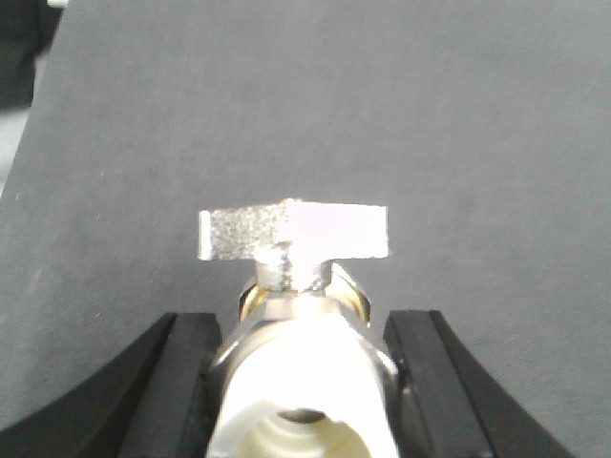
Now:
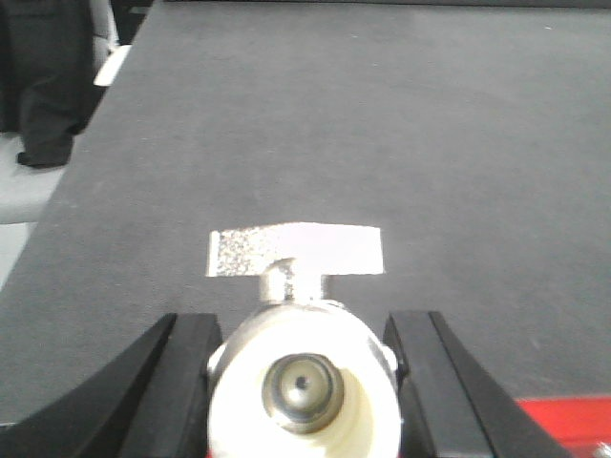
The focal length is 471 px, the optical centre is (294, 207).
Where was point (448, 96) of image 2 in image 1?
[523, 45]
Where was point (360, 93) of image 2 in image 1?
[401, 41]
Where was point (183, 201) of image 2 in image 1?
[165, 241]
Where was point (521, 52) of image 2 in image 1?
out of view
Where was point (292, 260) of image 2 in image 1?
moved
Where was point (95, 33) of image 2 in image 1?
out of view
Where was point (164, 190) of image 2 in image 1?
[138, 221]
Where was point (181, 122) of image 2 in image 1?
[158, 98]
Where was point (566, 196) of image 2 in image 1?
out of view
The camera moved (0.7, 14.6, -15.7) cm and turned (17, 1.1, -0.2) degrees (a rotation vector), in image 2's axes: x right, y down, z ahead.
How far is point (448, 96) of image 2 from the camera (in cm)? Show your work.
Same point in image 1: (523, 45)
Lens distortion: small
Without the rotation = (523, 45) rotated by (-17, -1.1, 0.2) degrees = (500, 192)
Disparity in y = 192 - 96 = 96 px
Pixels from centre = 192 - 207 = -15 px
Depth = (focal length * move down - pixels from centre * move ahead) / disparity = (471 * 14.6 - (-15) * (-15.7)) / 96 = (6876.6 - 235.5) / 96 = 6641.1 / 96 = 69.2 cm
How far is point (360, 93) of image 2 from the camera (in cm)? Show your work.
Same point in image 1: (401, 41)
Lens distortion: small
Without the rotation = (401, 41) rotated by (-17, -1.1, 0.2) degrees = (386, 188)
Disparity in y = 188 - 93 = 95 px
Pixels from centre = 188 - 207 = -19 px
Depth = (focal length * move down - pixels from centre * move ahead) / disparity = (471 * 14.6 - (-19) * (-15.7)) / 95 = (6876.6 - 298.3) / 95 = 6578.3 / 95 = 69.2 cm
